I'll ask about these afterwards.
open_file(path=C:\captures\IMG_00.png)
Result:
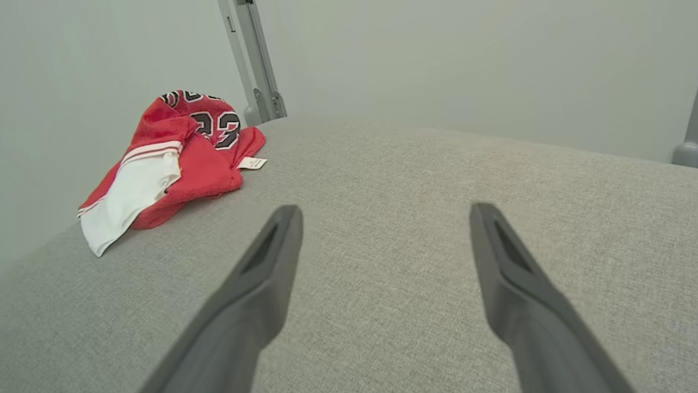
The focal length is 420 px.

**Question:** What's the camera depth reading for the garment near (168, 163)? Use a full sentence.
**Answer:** From the viewpoint of this photo, the garment near (168, 163) is 47.8 cm away.

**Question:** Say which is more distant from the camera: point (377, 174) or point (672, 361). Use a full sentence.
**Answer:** Given point (377, 174) and point (672, 361), the farther one from the lens is point (377, 174).

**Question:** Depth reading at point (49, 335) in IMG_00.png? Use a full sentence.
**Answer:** Measured from the camera, point (49, 335) in IMG_00.png is 35.7 cm away.

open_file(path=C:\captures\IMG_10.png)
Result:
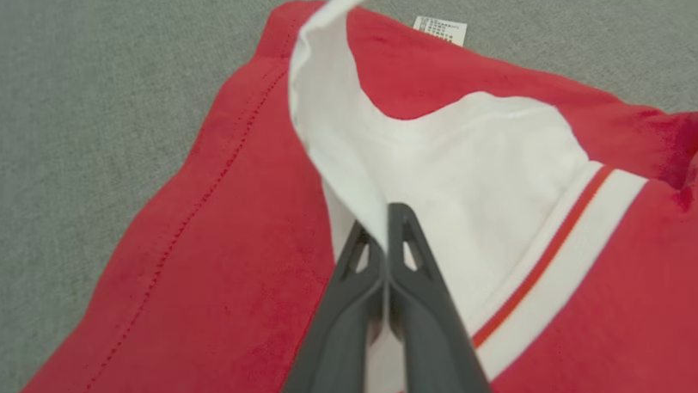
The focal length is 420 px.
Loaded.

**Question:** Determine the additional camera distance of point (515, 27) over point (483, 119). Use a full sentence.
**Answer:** Compared with point (483, 119), point (515, 27) is farther from the lens by 6.5 cm.

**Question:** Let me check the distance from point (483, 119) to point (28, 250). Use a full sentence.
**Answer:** The straight-line distance between point (483, 119) and point (28, 250) is 18.4 cm.

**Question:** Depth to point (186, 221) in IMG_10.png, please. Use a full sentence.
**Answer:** Seen from the camera, point (186, 221) in IMG_10.png lies at a depth of 16.9 cm.

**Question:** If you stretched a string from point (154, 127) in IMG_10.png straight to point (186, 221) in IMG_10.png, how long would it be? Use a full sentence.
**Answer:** A string stretched from point (154, 127) in IMG_10.png to point (186, 221) in IMG_10.png would measure 5.0 cm.

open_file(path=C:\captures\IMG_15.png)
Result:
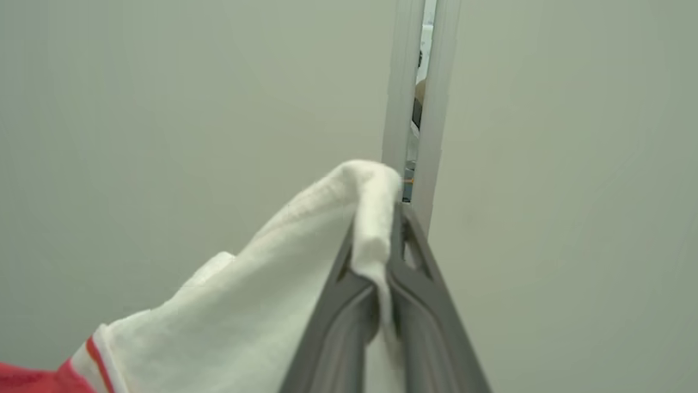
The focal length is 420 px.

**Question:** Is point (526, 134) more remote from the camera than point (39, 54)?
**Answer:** Nope

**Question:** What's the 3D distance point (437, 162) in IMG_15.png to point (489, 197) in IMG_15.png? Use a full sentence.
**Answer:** distance from point (437, 162) in IMG_15.png to point (489, 197) in IMG_15.png is roughly 8.8 cm

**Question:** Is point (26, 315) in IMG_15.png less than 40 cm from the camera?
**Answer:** Nope

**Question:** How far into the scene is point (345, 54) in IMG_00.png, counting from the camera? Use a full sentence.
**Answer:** The distance from the camera to point (345, 54) in IMG_00.png is 98.5 cm.

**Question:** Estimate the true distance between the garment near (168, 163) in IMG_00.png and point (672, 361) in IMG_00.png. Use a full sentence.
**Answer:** The garment near (168, 163) in IMG_00.png and point (672, 361) in IMG_00.png are 47.3 cm apart.

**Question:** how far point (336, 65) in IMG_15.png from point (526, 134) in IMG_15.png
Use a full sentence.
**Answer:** Measured point to point, point (336, 65) in IMG_15.png and point (526, 134) in IMG_15.png are 28.8 cm apart.

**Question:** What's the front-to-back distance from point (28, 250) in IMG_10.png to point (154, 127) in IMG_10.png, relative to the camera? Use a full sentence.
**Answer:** Relative to the camera, point (154, 127) in IMG_10.png is deeper than point (28, 250) in IMG_10.png by 2.6 cm.

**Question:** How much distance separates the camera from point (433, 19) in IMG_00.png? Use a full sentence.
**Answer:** Point (433, 19) in IMG_00.png has a depth from the camera of 81.3 cm.

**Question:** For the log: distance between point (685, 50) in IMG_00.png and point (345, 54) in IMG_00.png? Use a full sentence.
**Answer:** Point (685, 50) in IMG_00.png and point (345, 54) in IMG_00.png are 65.3 cm apart.

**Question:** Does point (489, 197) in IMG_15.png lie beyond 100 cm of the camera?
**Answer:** Nope

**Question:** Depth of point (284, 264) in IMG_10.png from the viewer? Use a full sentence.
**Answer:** From where the picture was taken, point (284, 264) in IMG_10.png is about 15.9 cm away.

